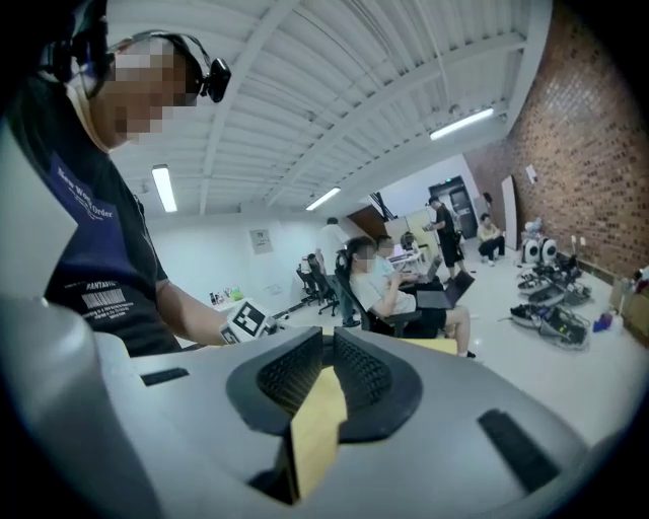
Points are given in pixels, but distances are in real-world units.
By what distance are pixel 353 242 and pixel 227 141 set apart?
2220mm

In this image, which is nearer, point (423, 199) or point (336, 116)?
point (336, 116)

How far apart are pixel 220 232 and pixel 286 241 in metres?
1.71

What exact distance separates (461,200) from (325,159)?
762.0cm

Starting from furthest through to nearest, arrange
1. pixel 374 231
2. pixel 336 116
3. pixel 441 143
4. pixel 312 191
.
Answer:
pixel 374 231, pixel 312 191, pixel 441 143, pixel 336 116

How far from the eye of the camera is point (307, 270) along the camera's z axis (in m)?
2.99

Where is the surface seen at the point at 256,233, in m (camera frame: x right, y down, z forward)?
(-1.777, -0.514, 3.616)

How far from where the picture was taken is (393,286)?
1.01 metres

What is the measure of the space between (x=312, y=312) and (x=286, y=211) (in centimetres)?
293.6

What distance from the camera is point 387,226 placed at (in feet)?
20.06

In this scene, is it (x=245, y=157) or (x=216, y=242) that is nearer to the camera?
(x=245, y=157)

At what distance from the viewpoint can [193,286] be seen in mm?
2514

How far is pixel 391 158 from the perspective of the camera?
3047mm

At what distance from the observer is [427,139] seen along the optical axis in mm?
2401

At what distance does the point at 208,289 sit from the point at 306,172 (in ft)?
10.80

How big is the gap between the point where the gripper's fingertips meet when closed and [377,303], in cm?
96.9

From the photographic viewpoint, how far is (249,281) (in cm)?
331.6

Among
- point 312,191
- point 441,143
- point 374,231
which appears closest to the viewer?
point 441,143

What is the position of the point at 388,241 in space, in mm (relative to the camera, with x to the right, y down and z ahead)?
(718, -143, 1688)

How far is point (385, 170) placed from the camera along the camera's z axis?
351.2cm

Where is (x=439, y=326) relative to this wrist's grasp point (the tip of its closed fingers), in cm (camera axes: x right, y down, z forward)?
(82.2, 47.4, 78.7)

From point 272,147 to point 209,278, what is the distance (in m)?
2.85

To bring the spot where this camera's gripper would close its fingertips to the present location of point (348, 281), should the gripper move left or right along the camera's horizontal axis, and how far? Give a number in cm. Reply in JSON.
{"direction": "right", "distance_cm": 17.1}

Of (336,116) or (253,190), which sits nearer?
(336,116)

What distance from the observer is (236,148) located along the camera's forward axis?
1.82 m

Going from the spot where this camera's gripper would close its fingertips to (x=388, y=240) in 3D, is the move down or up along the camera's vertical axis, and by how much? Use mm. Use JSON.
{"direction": "up", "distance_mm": 208}

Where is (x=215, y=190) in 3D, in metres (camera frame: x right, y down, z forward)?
(-2.283, -1.316, 2.592)
